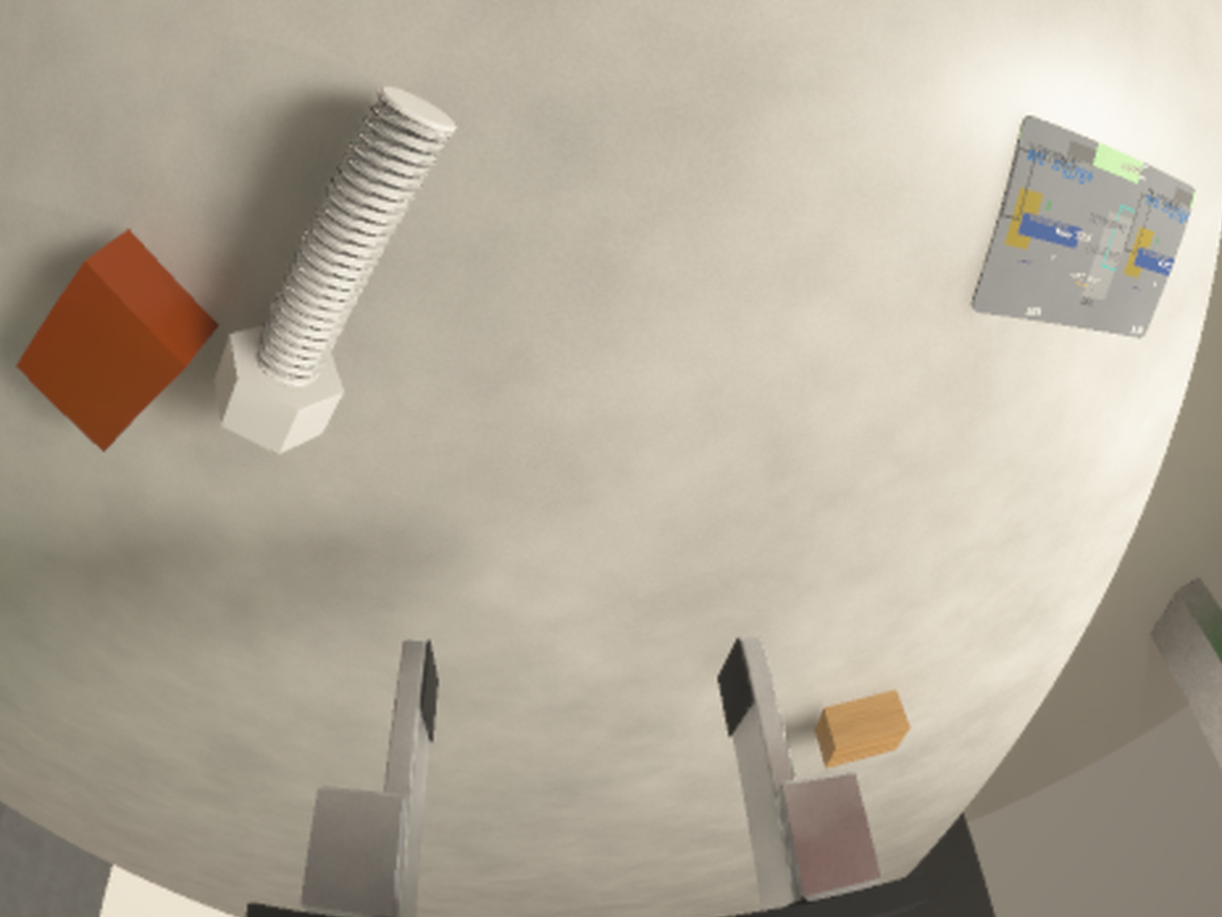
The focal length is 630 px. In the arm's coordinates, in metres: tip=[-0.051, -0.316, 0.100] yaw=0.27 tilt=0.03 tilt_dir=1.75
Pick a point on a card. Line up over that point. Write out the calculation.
Card: at (1081, 235)
Going straight down, the gripper lands at: (570, 490)
Error right in the picture ≈ 0.134 m
Error up in the picture ≈ 0.088 m
Picture right, in the arm's axes = (cos(yaw), sin(yaw)) = (cos(0.27), sin(0.27)) = (0.964, 0.267)
Picture up, in the arm's axes = (-sin(yaw), cos(yaw)) = (-0.267, 0.964)
Move = error right · picture right + error up · picture up = 0.134 · (0.964, 0.267) + 0.088 · (-0.267, 0.964) = (0.106, 0.121) m
Target = tip + move = (-0.051, -0.316) + (0.106, 0.121) = (0.055, -0.195) m
Length of the move = √(0.106² + 0.121²) = 0.161 m
Already lined up (within 0.02 m)? 0.161 ≥ 0.02, so no
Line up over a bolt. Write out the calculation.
Bolt: at (329, 279)
Going straight down, the gripper lands at: (570, 490)
Error right in the picture ≈ -0.050 m
Error up in the picture ≈ 0.069 m
Picture right, in the arm's axes = (cos(yaw), sin(yaw)) = (cos(0.27), sin(0.27)) = (0.964, 0.267)
Picture up, in the arm's axes = (-sin(yaw), cos(yaw)) = (-0.267, 0.964)
Move = error right · picture right + error up · picture up = -0.050 · (0.964, 0.267) + 0.069 · (-0.267, 0.964) = (-0.067, 0.053) m
Target = tip + move = (-0.051, -0.316) + (-0.067, 0.053) = (-0.118, -0.263) m
Length of the move = √((-0.067)² + 0.053²) = 0.085 m
Already lined up (within 0.02 m)? 0.085 ≥ 0.02, so no
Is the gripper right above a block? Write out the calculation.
Block: at (114, 340)
Going straight down, the gripper lands at: (570, 490)
Error right in the picture ≈ -0.105 m
Error up in the picture ≈ 0.058 m
Picture right, in the arm's axes = (cos(yaw), sin(yaw)) = (cos(0.27), sin(0.27)) = (0.964, 0.267)
Picture up, in the arm's axes = (-sin(yaw), cos(yaw)) = (-0.267, 0.964)
Move = error right · picture right + error up · picture up = -0.105 · (0.964, 0.267) + 0.058 · (-0.267, 0.964) = (-0.117, 0.028) m
Target = tip + move = (-0.051, -0.316) + (-0.117, 0.028) = (-0.168, -0.288) m
Length of the move = √((-0.117)² + 0.028²) = 0.120 m
Lined up (within 0.02 m)? 0.120 ≥ 0.02, so no
